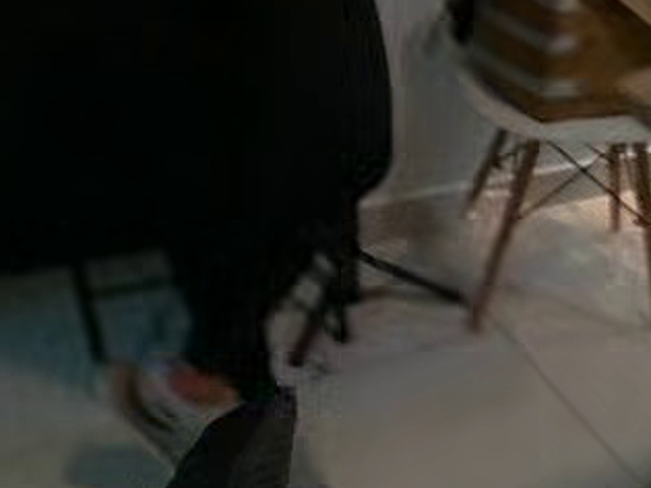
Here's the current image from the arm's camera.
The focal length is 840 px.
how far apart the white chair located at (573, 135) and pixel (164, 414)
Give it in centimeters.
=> 63.1
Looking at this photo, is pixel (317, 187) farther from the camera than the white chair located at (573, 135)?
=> No.
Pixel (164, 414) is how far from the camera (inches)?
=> 38.3
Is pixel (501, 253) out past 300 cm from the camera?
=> No.
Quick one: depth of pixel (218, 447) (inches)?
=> 3.7
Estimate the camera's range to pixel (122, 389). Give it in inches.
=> 37.9
